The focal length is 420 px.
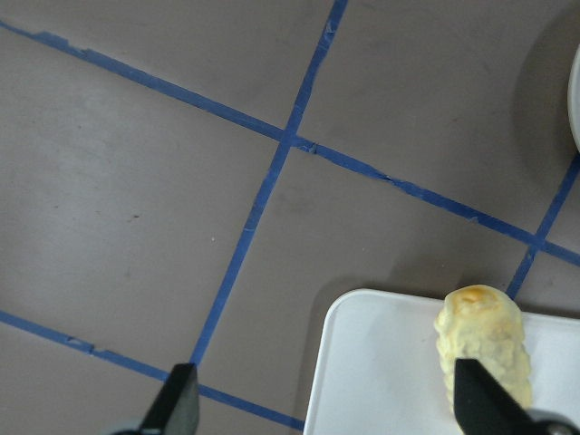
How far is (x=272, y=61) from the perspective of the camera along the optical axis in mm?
335

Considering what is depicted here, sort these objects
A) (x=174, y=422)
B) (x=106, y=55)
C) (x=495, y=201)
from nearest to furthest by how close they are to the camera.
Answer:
(x=174, y=422), (x=106, y=55), (x=495, y=201)

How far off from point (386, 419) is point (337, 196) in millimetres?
206

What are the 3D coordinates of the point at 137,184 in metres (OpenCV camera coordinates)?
(-0.128, -0.027, 0.348)

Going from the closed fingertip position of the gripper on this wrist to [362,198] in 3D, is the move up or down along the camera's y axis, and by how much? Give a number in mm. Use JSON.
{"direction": "up", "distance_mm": 74}

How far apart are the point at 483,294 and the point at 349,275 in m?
0.106

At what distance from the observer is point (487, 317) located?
0.319 metres

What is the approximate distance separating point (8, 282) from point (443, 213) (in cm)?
37.6

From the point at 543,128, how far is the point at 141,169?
1.089ft

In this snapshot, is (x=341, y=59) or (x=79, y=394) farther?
(x=79, y=394)

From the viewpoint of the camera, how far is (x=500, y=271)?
365mm

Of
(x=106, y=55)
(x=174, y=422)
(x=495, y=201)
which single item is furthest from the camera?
(x=495, y=201)

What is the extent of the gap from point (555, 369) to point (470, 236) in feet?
0.480

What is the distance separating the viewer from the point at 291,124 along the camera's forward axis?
0.343 metres

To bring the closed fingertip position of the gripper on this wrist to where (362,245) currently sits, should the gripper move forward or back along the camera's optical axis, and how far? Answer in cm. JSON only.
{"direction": "forward", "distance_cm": 19.9}

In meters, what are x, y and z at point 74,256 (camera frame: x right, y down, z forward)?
(-0.184, 0.033, 0.357)

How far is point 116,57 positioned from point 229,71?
90 millimetres

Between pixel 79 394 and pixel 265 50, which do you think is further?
pixel 79 394

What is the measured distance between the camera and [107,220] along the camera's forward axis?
35.3 cm

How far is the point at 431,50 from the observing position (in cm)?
33.5

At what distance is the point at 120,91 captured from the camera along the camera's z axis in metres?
0.337

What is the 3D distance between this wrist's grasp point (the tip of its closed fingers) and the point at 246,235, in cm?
20.7

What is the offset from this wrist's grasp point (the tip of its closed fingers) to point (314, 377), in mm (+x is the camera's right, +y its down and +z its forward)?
(9, 84, 212)

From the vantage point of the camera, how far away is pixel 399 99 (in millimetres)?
341

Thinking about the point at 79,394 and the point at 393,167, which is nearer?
the point at 393,167

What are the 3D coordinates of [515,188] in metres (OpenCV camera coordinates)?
(0.187, -0.025, 0.354)

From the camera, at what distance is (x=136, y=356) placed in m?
0.372
